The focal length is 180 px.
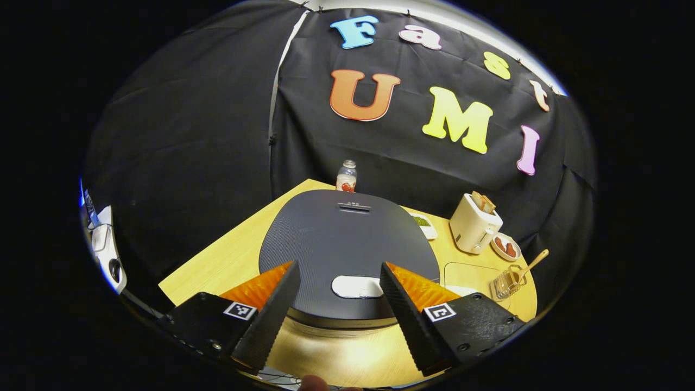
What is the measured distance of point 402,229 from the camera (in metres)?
0.23

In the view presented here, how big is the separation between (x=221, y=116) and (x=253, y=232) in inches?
22.75

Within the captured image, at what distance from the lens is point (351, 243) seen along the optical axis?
0.20 meters

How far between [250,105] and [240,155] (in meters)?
0.28

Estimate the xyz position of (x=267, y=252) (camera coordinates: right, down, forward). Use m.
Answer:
(-0.083, 0.066, 0.161)

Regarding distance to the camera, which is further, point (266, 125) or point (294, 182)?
point (294, 182)

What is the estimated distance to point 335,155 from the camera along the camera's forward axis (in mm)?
763

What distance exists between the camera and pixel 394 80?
581 millimetres

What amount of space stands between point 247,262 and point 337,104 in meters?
0.76

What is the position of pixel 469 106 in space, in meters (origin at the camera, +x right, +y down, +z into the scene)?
(0.562, -0.468, 0.531)

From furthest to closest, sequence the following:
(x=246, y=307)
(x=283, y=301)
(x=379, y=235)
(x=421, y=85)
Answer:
(x=421, y=85), (x=379, y=235), (x=283, y=301), (x=246, y=307)

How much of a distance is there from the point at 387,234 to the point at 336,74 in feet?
2.68

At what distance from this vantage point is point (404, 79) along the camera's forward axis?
0.57 metres

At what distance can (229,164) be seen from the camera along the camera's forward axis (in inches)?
25.88

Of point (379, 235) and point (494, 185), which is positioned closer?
point (379, 235)

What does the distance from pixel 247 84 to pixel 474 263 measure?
1.17 meters

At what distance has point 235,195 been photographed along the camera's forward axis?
0.75m

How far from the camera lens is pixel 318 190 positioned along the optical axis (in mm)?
291

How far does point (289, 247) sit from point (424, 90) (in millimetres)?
822

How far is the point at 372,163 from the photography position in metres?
0.74

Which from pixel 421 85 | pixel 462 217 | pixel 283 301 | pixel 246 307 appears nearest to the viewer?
pixel 246 307

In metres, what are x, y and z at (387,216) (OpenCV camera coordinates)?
(0.062, 0.033, 0.257)

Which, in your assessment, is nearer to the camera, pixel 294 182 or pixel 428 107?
pixel 428 107
